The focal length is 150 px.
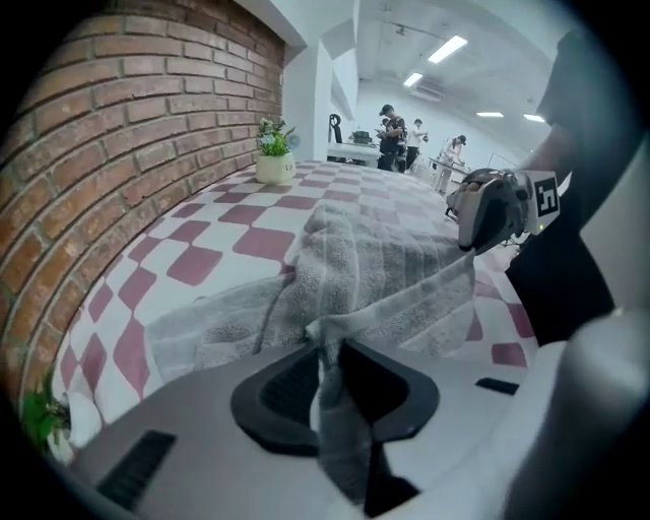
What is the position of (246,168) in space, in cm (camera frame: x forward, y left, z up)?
(54.7, 34.8, 40.4)

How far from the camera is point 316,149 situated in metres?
0.859

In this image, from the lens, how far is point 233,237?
221mm

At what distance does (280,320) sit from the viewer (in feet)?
0.408

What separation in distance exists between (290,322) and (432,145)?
4.559 meters

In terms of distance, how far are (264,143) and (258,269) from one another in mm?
347

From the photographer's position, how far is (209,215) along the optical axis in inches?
10.49

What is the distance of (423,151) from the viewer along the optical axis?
2.818m

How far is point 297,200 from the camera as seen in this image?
1.053ft

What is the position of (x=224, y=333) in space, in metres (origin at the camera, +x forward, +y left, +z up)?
(0.120, 0.097, -0.067)

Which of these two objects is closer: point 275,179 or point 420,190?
point 275,179

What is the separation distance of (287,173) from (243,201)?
0.559ft

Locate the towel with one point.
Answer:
[330, 349]

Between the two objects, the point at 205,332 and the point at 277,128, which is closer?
the point at 205,332

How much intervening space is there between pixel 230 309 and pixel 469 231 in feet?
0.957

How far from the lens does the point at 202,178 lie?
0.368m

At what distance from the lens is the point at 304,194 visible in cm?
34.6

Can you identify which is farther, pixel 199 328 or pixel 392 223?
pixel 392 223
